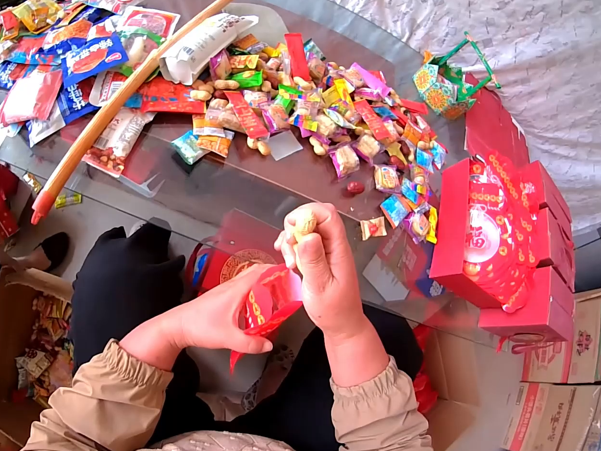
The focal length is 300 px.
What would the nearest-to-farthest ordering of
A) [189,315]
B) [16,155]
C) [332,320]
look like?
1. [332,320]
2. [189,315]
3. [16,155]

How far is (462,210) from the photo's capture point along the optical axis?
0.53 m

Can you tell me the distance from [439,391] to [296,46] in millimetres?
1081

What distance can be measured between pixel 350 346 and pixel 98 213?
85.2 cm

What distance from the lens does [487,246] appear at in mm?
529

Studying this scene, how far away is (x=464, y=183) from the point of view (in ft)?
1.81

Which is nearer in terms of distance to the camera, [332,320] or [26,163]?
[332,320]

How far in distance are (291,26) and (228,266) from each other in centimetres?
74.1

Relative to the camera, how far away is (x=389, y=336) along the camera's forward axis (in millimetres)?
478

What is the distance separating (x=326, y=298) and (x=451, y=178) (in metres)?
0.49

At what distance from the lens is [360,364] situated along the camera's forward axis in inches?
11.29

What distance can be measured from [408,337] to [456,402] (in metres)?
0.59

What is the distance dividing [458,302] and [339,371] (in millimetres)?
575

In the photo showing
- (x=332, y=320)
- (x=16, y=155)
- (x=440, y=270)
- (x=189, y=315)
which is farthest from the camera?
(x=16, y=155)

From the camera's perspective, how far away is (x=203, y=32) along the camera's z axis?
0.41 meters

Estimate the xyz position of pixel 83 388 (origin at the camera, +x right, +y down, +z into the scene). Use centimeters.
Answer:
(-23.9, 18.5, 22.8)

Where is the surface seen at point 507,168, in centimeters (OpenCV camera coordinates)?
(48.1, -13.4, 55.0)

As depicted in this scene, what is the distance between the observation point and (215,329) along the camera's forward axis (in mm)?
292

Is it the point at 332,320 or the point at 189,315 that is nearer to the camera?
the point at 332,320

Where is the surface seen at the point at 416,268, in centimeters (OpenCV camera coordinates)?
(49.0, 17.2, 117.0)

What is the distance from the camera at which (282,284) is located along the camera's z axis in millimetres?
350

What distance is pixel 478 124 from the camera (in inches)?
29.86
